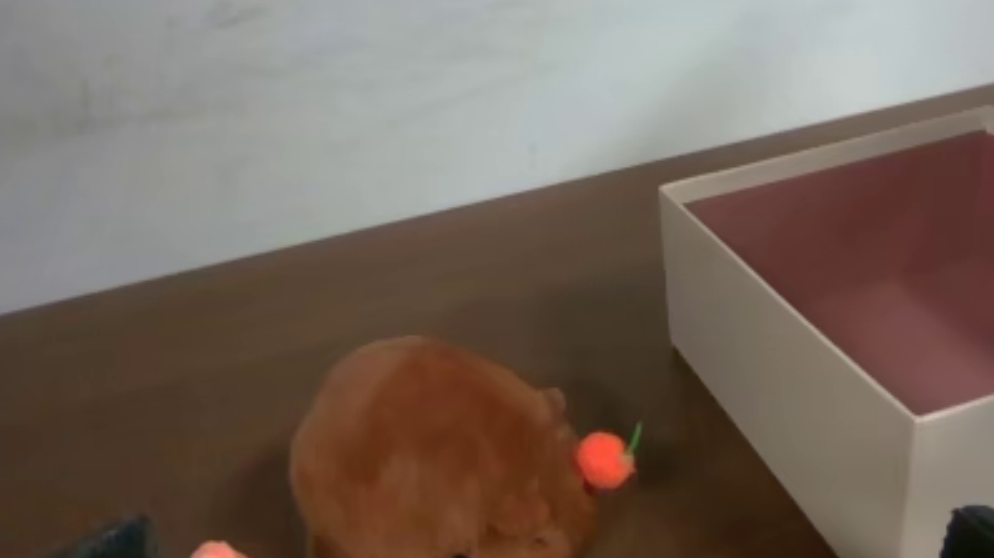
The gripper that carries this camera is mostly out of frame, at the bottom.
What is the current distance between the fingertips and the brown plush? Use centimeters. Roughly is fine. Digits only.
20
